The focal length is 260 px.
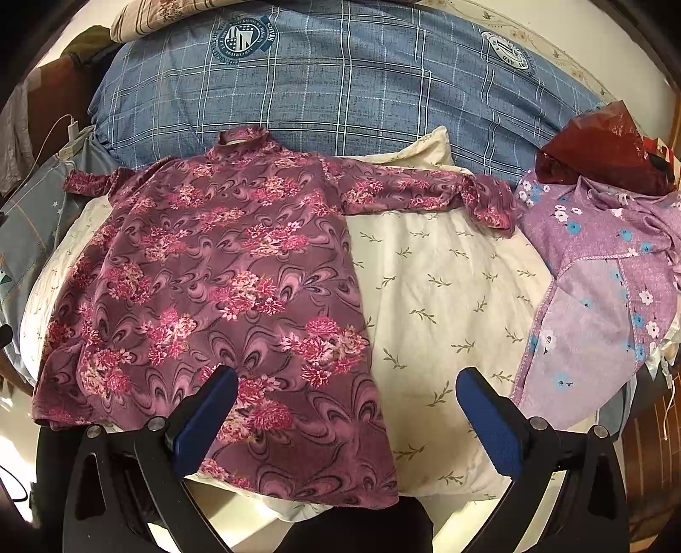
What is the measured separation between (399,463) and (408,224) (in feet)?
0.893

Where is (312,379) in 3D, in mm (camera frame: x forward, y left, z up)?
(178, 24, -63)

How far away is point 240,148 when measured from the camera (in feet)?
1.264

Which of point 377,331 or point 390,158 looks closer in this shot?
point 377,331

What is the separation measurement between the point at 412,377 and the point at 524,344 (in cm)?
13.0

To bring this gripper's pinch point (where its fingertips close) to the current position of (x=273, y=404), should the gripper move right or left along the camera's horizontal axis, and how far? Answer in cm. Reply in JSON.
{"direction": "left", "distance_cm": 5.1}

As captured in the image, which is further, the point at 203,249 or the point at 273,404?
the point at 203,249

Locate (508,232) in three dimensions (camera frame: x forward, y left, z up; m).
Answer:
(0.317, -0.234, 0.083)

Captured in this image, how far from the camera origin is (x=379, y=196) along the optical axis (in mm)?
342

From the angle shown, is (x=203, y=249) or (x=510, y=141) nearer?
(x=203, y=249)

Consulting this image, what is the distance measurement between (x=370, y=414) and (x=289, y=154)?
1.293ft

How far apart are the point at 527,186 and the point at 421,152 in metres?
0.251

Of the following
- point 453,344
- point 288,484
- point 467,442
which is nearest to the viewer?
point 288,484

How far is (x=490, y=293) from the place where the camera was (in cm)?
25.3

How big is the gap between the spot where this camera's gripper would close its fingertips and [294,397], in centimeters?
6.5

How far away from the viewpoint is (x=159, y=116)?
0.369 m

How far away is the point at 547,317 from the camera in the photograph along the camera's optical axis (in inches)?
9.09

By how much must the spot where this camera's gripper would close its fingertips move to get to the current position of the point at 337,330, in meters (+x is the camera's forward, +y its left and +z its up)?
(0.075, 0.008, 0.005)

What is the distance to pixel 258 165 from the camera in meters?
0.367

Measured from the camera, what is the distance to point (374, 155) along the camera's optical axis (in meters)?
0.430

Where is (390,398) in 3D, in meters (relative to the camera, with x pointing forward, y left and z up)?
(0.181, -0.032, -0.080)

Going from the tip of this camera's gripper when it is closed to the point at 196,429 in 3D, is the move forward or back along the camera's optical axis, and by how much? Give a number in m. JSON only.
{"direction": "back", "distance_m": 0.063}

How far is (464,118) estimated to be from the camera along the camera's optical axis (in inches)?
14.75

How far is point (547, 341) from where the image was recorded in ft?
0.696

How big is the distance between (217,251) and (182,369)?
13.4 cm

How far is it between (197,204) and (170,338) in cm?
21.1

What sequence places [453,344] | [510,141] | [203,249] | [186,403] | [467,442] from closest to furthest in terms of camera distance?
[186,403]
[467,442]
[453,344]
[203,249]
[510,141]
